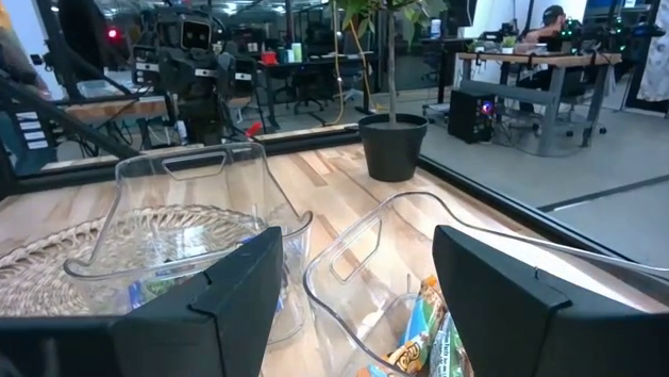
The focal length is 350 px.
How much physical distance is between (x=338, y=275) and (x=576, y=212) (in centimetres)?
232.8

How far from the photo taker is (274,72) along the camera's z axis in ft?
14.767

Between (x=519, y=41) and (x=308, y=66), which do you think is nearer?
(x=519, y=41)

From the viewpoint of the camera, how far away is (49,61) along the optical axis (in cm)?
200.2

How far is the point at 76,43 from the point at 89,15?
18.9cm

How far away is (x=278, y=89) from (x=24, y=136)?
11.705ft

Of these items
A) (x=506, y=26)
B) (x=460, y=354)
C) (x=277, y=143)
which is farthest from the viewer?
(x=506, y=26)

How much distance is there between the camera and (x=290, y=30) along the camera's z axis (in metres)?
4.460

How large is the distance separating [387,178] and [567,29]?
3.348 metres

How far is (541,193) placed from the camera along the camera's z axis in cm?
240.8

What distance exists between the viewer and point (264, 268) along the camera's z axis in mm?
83

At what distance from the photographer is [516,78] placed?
3508 millimetres

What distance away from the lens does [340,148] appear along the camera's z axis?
794 mm

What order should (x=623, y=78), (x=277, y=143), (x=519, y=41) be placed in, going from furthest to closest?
(x=623, y=78)
(x=519, y=41)
(x=277, y=143)

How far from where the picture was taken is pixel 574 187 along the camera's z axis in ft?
8.094

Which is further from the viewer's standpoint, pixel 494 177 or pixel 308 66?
pixel 308 66

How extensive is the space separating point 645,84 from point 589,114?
1634 mm

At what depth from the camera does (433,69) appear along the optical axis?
528.7 cm

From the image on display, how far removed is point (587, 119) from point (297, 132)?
3.393 metres

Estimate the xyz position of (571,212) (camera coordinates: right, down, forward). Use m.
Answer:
(1.480, 0.149, 2.158)

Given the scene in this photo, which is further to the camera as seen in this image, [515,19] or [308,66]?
[308,66]

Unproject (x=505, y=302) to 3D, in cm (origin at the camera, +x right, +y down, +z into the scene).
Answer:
(3.5, 2.4, 7.1)

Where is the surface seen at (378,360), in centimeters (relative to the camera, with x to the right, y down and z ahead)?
(3.0, 11.8, 23.9)
